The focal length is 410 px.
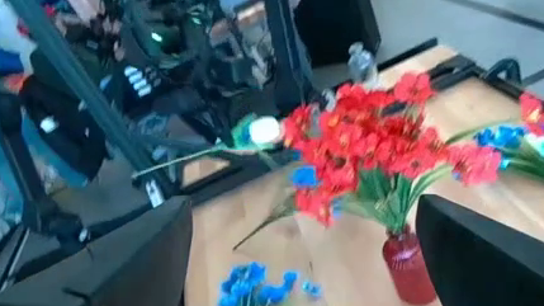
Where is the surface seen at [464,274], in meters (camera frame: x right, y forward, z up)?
(0.041, 0.087, -0.026)

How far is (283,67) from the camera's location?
0.802 metres

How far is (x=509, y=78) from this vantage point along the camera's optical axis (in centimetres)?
83.6

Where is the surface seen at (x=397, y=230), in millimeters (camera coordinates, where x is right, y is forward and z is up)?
(149, 492, -92)

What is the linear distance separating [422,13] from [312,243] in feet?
9.309

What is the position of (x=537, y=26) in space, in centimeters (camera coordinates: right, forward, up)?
(154.4, 235.7, 73.8)

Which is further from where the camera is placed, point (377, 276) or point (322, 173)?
point (377, 276)

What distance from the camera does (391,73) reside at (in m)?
1.021

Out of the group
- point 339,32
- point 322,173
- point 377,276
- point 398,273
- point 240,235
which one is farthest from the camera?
point 339,32

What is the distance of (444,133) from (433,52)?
1.035ft

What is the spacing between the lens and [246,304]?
0.648m

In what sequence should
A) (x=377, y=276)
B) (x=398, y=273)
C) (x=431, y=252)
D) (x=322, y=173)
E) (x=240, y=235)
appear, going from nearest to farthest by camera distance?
(x=431, y=252), (x=322, y=173), (x=398, y=273), (x=377, y=276), (x=240, y=235)

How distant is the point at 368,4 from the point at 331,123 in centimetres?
262.2

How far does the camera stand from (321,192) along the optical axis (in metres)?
0.377

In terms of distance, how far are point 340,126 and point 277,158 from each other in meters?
0.535

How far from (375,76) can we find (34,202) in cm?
80.0

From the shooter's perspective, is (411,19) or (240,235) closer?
(240,235)

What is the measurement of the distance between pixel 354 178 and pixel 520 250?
306mm

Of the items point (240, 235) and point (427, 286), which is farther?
point (240, 235)

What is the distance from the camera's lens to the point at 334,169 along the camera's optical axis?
1.240 feet

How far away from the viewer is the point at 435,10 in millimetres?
3007

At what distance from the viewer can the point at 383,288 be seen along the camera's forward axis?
59.9 cm

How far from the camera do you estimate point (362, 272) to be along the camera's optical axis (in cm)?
63.5
